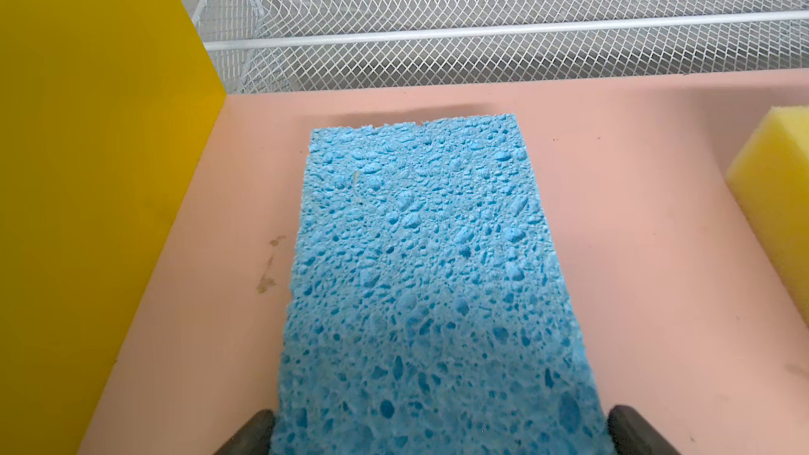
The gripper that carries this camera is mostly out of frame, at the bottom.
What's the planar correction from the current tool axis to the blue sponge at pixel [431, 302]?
3 millimeters to the left / 23 millimeters up
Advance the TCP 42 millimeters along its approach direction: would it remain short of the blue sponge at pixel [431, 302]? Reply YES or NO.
NO
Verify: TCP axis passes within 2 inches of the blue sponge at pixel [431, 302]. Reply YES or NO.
YES
